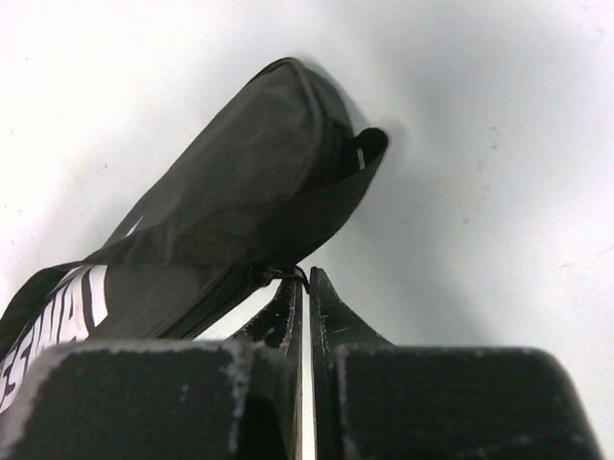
Q: What's the as-the-crow-flies distance from the point at (473, 33) to the point at (121, 377) in millimeters? Leave out the unit.
A: 158
Q: How much extra depth does the point at (387, 124) have over the point at (121, 377) in millimeters? Leave out the unit.
A: 134
Q: depth from camera for the point at (132, 270)
Use millimeters. Leave out the unit.
A: 208
Q: Which is closer to the camera if you compare the point at (101, 179) and the point at (291, 318)?
A: point at (291, 318)
Q: Determine the distance from the point at (101, 179) to the point at (387, 124). Use millimeters. Leave out the unit.
A: 244
Q: How far would I have to move to get from the point at (291, 318) to the point at (508, 302) in a straight line in millimeters? Leave out the unit.
A: 111
